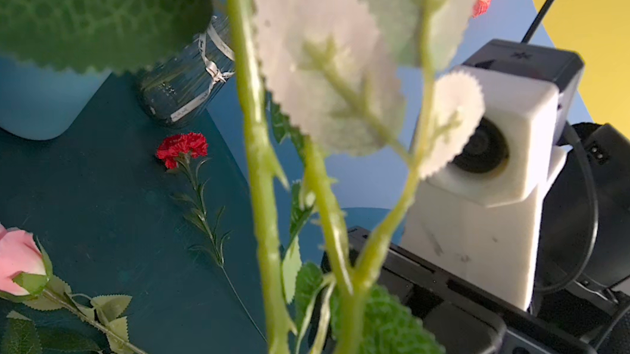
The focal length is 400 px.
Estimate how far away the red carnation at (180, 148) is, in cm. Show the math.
Physical size ≈ 6.7 cm
Opposite edges: (157, 158), (205, 138)
Size in pixels = √((205 - 157)² + (158 - 138)²) = 52 px
Distance from the camera = focal length × physical size / size in pixels = 400 × 6.7 / 52 = 51.5 cm
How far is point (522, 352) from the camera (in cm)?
14.6
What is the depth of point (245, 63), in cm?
6.3
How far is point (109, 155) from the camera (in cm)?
47.7
